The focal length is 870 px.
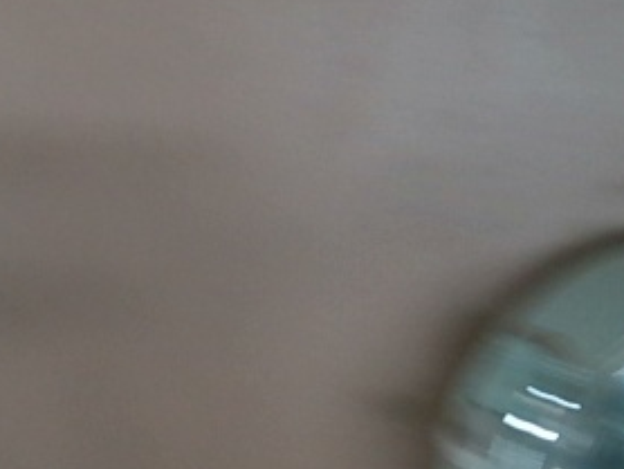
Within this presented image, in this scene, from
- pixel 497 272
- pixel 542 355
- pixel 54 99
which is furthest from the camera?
pixel 497 272

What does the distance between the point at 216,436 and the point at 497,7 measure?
0.953 feet

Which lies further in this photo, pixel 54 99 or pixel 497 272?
pixel 497 272

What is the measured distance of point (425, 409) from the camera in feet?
1.723

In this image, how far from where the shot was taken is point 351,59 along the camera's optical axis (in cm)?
49.0

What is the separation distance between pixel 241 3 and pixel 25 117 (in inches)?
5.46

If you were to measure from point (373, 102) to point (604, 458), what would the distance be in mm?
214

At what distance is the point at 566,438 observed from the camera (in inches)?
15.93

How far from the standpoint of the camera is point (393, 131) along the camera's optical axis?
1.634 ft

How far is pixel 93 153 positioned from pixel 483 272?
23.2cm

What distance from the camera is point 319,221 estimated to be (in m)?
0.503

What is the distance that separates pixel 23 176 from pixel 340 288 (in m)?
0.195

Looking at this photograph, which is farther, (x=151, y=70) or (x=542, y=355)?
(x=151, y=70)

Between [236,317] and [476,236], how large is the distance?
14.3cm

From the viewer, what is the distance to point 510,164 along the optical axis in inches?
19.89

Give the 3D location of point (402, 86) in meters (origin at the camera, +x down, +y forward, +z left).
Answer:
(-0.082, 0.494, -0.048)

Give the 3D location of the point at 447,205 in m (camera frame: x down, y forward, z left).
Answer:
(-0.016, 0.507, -0.074)

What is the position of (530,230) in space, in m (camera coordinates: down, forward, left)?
(-0.003, 0.512, -0.119)

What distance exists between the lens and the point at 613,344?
0.411m

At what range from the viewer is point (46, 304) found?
50.0 cm

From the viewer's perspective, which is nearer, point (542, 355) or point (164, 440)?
point (542, 355)

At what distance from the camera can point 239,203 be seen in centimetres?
49.8

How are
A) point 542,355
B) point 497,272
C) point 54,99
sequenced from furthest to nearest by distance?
1. point 497,272
2. point 54,99
3. point 542,355
